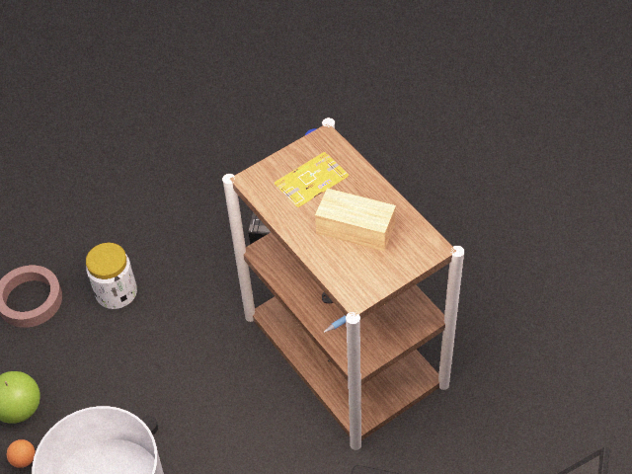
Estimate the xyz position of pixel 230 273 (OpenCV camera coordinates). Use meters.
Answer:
(-0.138, 0.058, 1.845)

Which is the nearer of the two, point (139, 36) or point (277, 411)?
point (277, 411)

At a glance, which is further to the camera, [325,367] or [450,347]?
[325,367]

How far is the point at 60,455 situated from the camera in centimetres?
163.2

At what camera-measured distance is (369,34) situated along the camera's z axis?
2.163m

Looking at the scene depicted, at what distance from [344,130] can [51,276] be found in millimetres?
569

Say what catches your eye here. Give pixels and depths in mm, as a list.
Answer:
- card (311, 179): 1512 mm
- jar (111, 276): 1739 mm

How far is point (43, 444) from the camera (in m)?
1.576

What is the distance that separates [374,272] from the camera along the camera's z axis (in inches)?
55.89

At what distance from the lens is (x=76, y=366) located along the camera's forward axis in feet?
5.743

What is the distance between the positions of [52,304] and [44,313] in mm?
18

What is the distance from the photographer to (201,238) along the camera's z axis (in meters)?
1.888

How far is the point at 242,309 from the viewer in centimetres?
180.2

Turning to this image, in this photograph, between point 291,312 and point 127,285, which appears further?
point 127,285

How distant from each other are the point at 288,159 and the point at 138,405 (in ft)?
1.499

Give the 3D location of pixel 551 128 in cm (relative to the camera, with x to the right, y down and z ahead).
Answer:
(41.4, -19.0, 200.3)

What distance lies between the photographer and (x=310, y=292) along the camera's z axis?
5.252 ft

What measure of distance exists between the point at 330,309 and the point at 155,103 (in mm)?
678
